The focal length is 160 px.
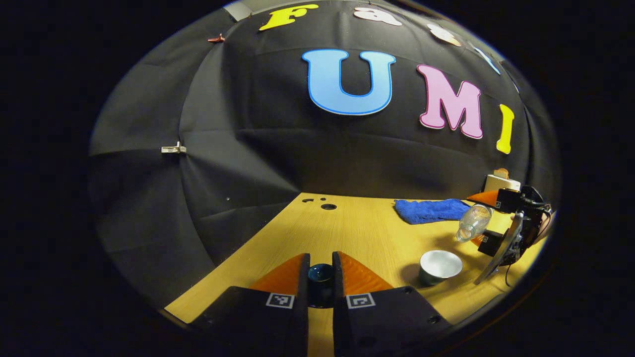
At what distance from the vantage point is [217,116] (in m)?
0.497

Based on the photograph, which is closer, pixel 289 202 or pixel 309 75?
pixel 309 75

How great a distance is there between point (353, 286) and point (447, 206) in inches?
22.06

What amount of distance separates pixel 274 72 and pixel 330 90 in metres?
0.236

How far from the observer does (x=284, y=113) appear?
516 millimetres

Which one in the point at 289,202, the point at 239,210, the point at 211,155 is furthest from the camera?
the point at 289,202

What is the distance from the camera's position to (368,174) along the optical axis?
57.7cm

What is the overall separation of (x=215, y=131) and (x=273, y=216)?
0.492 meters

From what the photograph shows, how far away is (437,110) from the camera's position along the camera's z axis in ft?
1.317

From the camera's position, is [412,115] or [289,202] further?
[289,202]

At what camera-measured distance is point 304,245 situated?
1.007ft

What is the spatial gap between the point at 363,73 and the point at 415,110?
0.235m

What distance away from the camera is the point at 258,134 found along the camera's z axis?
56.5 centimetres

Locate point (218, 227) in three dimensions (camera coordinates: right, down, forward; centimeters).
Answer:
(-41.1, 21.2, 53.3)

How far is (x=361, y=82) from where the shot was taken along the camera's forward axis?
424mm

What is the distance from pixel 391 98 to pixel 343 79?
0.180 meters

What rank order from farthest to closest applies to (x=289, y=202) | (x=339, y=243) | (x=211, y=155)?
(x=289, y=202) → (x=211, y=155) → (x=339, y=243)

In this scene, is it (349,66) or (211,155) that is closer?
(349,66)

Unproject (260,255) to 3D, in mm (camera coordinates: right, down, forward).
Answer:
(-110, 156, 254)

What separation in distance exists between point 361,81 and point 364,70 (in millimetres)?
56

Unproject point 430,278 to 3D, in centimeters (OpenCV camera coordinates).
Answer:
(16.7, 16.4, 14.7)

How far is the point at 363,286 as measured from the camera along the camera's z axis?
76 mm

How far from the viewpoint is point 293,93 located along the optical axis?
0.479 meters
